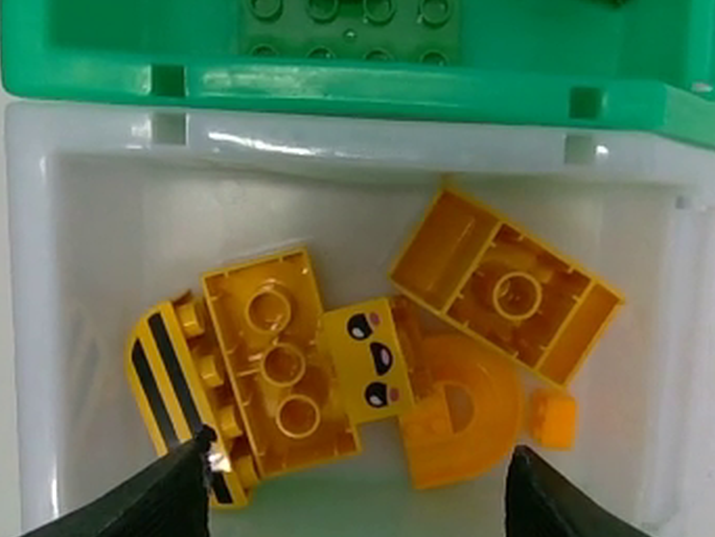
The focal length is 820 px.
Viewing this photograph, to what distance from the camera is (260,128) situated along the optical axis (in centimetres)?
18.0

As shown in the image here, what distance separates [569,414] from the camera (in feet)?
0.82

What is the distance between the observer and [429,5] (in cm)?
24.2

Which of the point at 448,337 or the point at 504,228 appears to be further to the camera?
the point at 448,337

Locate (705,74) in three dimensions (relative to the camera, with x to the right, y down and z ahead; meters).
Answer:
(0.090, -0.050, 0.214)

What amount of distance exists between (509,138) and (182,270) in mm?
121

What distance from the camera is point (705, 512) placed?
0.27 m

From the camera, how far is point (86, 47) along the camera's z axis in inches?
7.76

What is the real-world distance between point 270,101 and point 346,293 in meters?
0.09

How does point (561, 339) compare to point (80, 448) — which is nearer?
point (80, 448)

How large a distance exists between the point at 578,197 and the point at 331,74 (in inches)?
4.16

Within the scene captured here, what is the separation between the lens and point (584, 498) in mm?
113

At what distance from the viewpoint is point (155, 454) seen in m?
0.24

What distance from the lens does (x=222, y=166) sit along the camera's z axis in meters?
0.21

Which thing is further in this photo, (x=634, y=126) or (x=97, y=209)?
(x=97, y=209)

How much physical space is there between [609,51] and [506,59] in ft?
0.10

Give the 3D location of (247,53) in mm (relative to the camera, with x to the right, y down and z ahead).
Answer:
(-31, -61, 243)

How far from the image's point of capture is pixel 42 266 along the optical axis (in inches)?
7.18

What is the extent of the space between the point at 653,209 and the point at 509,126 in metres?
0.07

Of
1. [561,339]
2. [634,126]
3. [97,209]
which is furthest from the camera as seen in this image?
[561,339]

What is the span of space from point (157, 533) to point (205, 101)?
9.8cm

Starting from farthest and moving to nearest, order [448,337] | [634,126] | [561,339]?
[448,337], [561,339], [634,126]

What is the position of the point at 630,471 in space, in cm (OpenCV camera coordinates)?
(7.9, 5.9, 22.9)
